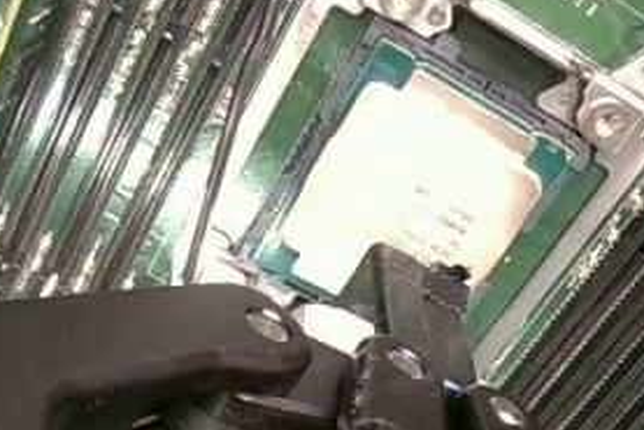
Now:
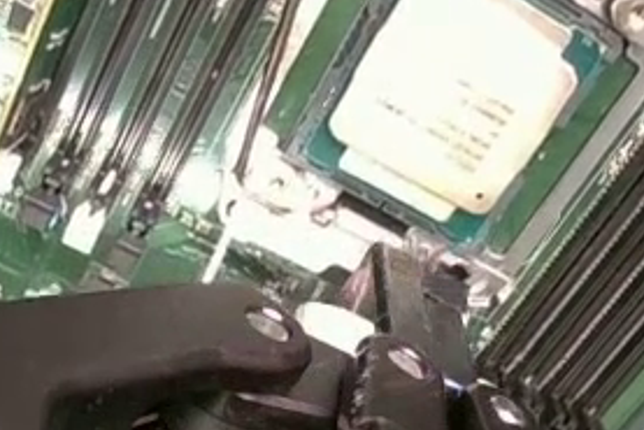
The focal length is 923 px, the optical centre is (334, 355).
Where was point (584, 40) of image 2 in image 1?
[549, 147]
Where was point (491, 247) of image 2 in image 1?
hidden
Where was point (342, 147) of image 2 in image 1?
[295, 254]
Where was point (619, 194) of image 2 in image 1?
[588, 300]
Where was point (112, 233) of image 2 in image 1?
hidden
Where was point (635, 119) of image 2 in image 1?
[606, 223]
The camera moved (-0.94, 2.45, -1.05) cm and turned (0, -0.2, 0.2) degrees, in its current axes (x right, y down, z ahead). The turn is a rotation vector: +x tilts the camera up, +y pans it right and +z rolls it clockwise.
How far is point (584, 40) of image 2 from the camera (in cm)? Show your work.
Match in image 1: (549, 147)
Lens distortion: small
Corrected for the turn = (549, 147) rotated by (0, 0.2, -0.2) degrees = (552, 146)
Parallax in y = 146 − 40 = 106 px
Pixels from centre = 146 − 355 = -209 px
Depth = (focal length × move down − pixels from centre × move ahead) ÷ parallax = (923 × 2.45 − (-209) × (-1.05)) ÷ 106 = (2261.35 − 219.45) ÷ 106 = 2041.9 ÷ 106 = 19.3 cm
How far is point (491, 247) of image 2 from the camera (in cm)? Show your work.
Match in image 1: hidden, so can't triangulate
Estimated depth ≈ 22.1 cm
